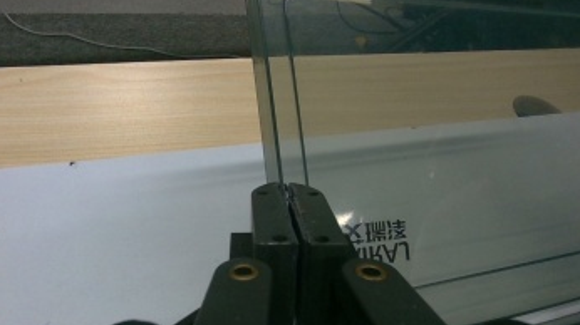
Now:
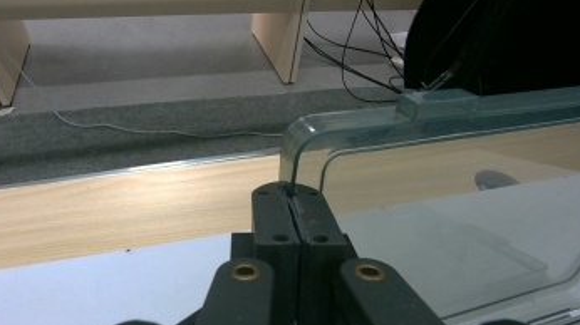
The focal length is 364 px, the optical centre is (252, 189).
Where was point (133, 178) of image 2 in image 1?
[85, 71]
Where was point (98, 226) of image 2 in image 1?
[33, 131]
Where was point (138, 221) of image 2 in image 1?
[90, 128]
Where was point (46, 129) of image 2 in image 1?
out of view
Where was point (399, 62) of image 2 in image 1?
out of view
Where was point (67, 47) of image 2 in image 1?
out of view
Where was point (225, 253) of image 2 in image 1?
[210, 174]
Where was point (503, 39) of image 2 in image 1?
out of view
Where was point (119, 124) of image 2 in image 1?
[84, 35]
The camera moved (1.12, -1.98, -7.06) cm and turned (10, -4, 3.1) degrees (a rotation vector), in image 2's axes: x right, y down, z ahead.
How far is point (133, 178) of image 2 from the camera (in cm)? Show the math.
Match in image 1: (85, 71)
Lens distortion: small
Without the rotation = (85, 71) rotated by (-10, 4, -3.1) degrees = (116, 148)
Parallax in y = 148 − 178 = -30 px
Pixels from centre = 148 − 189 = -41 px
Depth = (focal length × move down − pixels from centre × move ahead) ÷ parallax = (364 × (-1.98) − (-41) × (-7.06)) ÷ (-30) = (-720.72 − 289.46) ÷ (-30) = -1010.18 ÷ (-30) = 33.7 cm
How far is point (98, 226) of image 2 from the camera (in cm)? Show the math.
Match in image 1: (33, 131)
Lens distortion: small
Without the rotation = (33, 131) rotated by (-10, 4, -3.1) degrees = (67, 207)
Parallax in x = 67 − 98 = -31 px
Pixels from centre = 67 − 252 = -185 px
Depth = (focal length × move right − pixels from centre × move ahead) ÷ parallax = (364 × 1.12 − (-185) × (-7.06)) ÷ (-31) = (407.68 − 1306.1) ÷ (-31) = -898.42 ÷ (-31) = 29.0 cm
